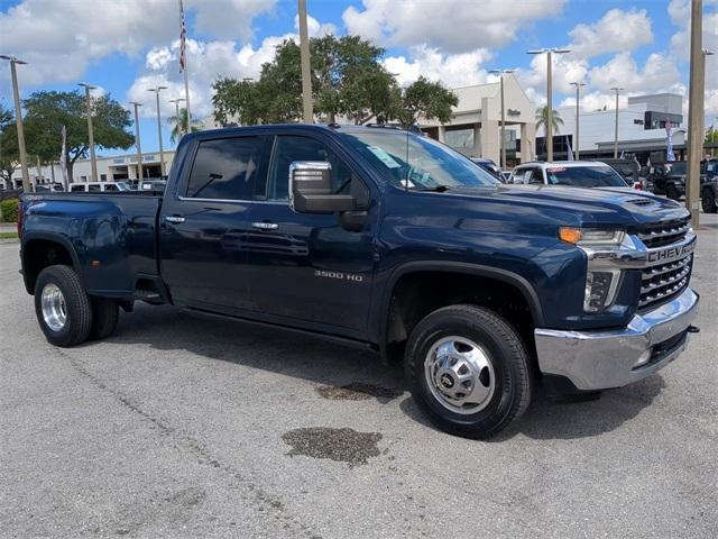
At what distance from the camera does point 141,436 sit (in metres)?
4.29

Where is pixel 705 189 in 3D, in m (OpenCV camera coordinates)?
(11.26, -2.61, 22.19)

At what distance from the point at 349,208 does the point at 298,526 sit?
6.40 feet

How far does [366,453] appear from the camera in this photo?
157 inches

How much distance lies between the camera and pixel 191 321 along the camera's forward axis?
24.7ft

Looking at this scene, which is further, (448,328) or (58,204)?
(58,204)

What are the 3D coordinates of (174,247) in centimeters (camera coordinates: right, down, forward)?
(-150, -18, 553)

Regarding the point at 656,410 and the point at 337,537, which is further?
the point at 656,410

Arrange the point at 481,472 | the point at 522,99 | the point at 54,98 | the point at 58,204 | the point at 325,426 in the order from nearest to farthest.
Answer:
the point at 481,472
the point at 325,426
the point at 58,204
the point at 54,98
the point at 522,99

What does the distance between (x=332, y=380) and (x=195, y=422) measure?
1222 mm

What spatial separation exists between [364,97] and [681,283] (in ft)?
95.7

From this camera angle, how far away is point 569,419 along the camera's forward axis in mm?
4441

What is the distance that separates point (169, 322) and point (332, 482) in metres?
4.39

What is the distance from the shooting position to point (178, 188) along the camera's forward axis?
18.6 ft

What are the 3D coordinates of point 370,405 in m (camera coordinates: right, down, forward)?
(0.08, 0.95, 4.77)

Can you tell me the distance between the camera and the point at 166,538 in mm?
3121

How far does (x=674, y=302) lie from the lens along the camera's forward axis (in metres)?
4.25

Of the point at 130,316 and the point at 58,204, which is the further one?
the point at 130,316

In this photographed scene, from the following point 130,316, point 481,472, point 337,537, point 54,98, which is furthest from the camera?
point 54,98

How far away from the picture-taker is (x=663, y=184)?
89.6ft

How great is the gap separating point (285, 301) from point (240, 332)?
84.4 inches

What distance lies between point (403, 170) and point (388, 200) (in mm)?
436

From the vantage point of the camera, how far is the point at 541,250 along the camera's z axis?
3.71 m
